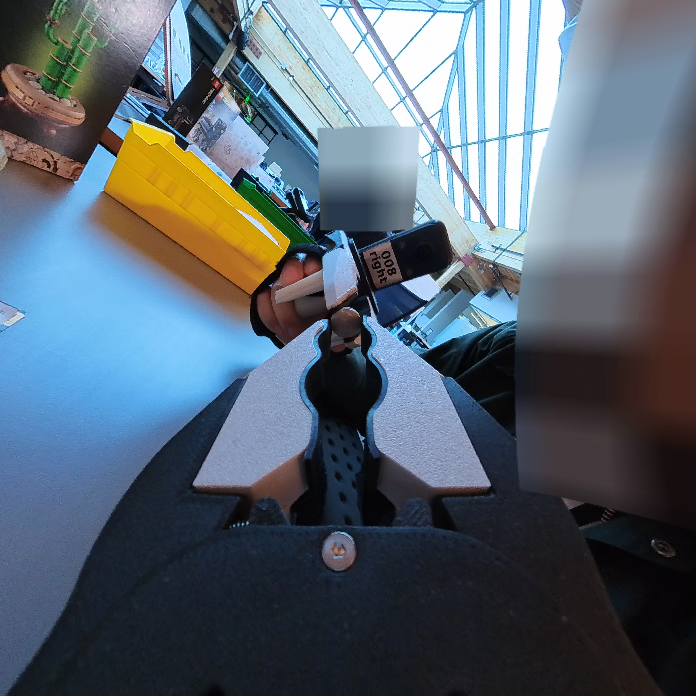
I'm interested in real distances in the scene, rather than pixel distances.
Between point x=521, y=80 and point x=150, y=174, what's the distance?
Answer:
636.4 centimeters.
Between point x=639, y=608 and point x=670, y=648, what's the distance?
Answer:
2.0 centimeters.
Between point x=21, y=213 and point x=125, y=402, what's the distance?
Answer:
21.4 centimeters.
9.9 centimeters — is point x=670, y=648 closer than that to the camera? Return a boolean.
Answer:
False
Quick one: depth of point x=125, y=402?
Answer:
19.7 centimeters.
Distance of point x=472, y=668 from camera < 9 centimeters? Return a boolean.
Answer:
True
